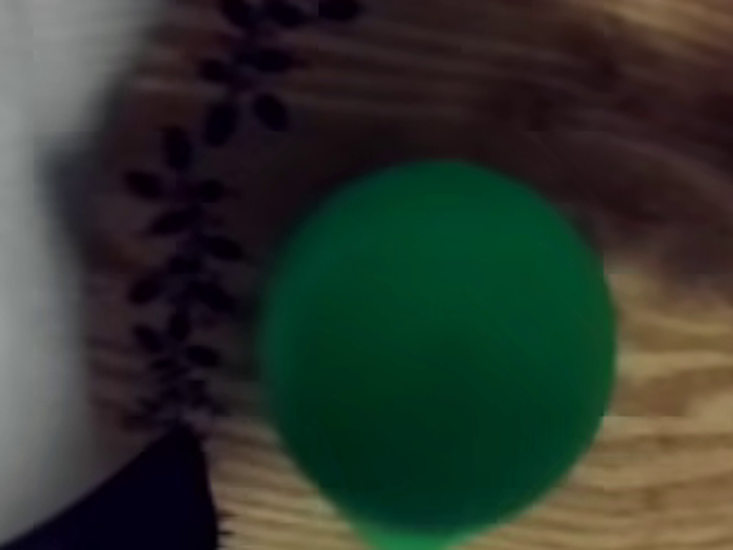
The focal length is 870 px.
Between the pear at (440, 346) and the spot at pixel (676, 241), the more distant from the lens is the spot at pixel (676, 241).
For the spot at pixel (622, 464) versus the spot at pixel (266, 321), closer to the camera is the spot at pixel (266, 321).
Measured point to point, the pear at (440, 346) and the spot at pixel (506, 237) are 0.019 m apart.
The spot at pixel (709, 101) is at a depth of 0.163 m.
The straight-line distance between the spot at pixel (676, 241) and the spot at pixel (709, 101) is 0.031 m.
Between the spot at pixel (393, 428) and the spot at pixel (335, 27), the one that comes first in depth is the spot at pixel (393, 428).
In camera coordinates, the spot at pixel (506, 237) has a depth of 0.130 m.
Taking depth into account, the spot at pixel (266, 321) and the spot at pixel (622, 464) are 0.101 m apart.
